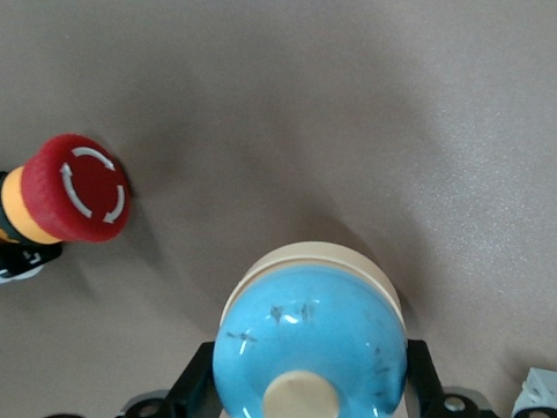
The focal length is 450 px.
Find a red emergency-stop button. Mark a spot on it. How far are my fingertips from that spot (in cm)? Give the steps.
Where the fingertips would meet: pixel (313, 359), depth ≈ 16.4 cm
Red emergency-stop button: pixel (76, 195), depth ≈ 14.1 cm
Forward = object depth - fingertip depth = 14.1 - 16.4 = -2.3 cm
Right of the fingertips ≈ -7.3 cm
Down from the fingertips ≈ -6.0 cm
Straight-line distance = √(forward² + right² + down²) = √((-2.3)² + (-7.3)² + (-6.0)²) = 9.7 cm
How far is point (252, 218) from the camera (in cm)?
16.6
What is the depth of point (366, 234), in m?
0.166
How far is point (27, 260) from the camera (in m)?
0.156
